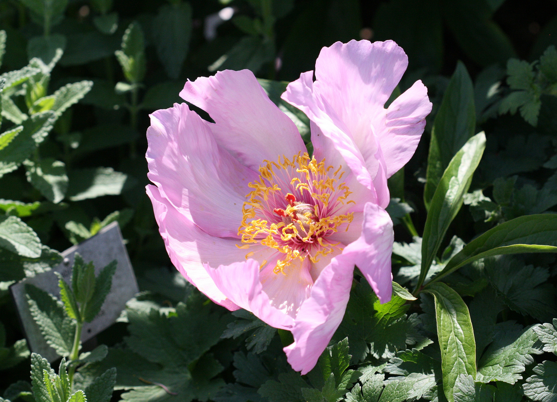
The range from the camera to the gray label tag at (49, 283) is 0.36 m.
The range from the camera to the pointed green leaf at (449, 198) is 0.32 m.
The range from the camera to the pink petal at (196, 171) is 0.32 m.
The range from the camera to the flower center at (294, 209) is 0.32 m.
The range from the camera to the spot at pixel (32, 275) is 0.34 m.
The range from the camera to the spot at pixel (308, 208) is 0.33 m.
